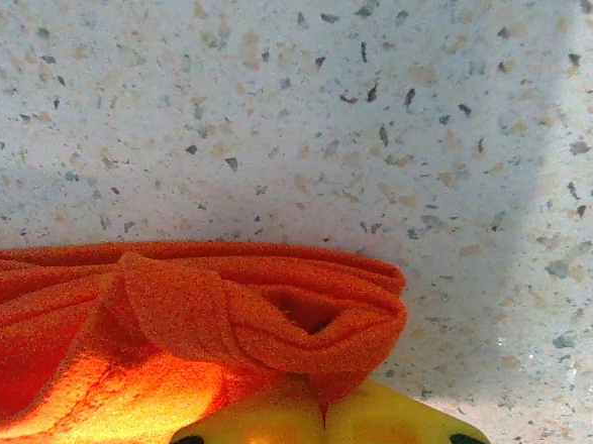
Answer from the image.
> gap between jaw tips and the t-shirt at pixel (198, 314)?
Roughly 3.7 cm
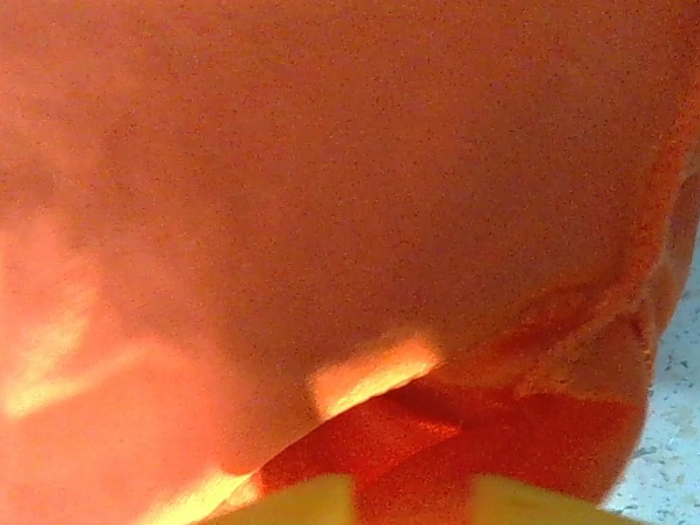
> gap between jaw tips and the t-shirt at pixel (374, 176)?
Roughly 5.8 cm
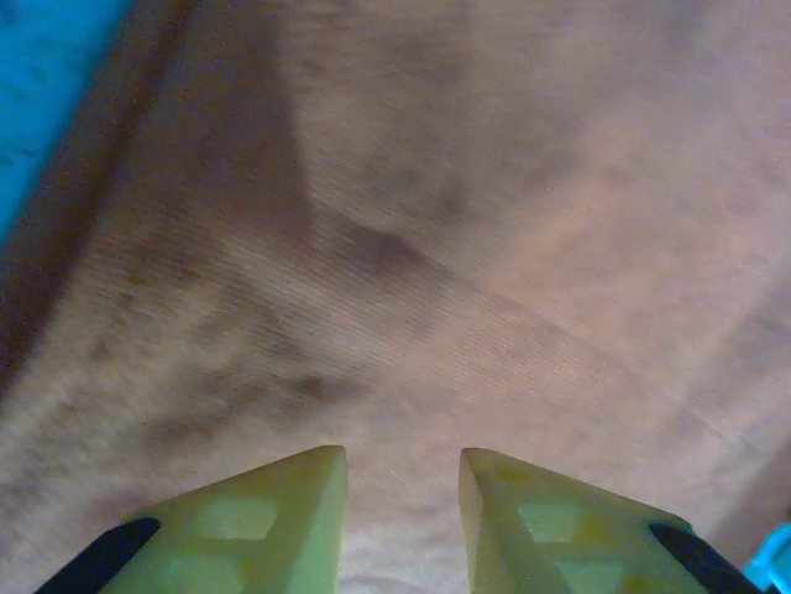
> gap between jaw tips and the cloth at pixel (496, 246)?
Roughly 5.0 cm
